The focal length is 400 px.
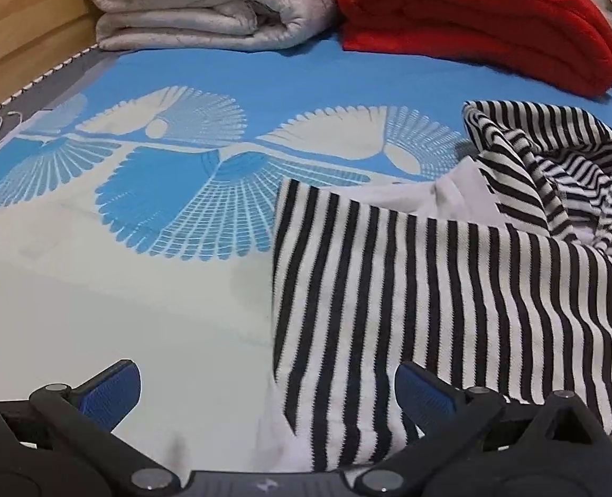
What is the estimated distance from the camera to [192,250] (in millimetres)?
314

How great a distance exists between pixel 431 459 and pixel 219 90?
58.3 cm

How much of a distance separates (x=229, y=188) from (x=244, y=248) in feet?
0.28

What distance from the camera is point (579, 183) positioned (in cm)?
37.1

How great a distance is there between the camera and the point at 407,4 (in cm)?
59.7

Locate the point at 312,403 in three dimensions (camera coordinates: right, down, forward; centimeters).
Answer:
(0.4, 8.2, 19.7)

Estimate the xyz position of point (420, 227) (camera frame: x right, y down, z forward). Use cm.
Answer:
(8.5, -1.6, 28.1)

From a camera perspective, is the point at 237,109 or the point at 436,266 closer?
the point at 436,266

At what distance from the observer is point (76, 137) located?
0.48m

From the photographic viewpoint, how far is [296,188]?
300 millimetres

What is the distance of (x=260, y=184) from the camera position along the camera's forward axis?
378mm

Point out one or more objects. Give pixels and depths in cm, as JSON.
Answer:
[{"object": "bed", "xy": [153, 297], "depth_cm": 28.0}, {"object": "striped garment", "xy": [466, 297], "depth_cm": 24.4}]

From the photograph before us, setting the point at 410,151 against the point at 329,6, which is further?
the point at 329,6

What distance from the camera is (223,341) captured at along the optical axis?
254mm

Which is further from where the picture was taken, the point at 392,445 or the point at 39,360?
the point at 39,360

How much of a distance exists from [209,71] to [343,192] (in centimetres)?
42.5

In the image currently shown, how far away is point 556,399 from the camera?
0.08 metres

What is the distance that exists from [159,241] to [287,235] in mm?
118
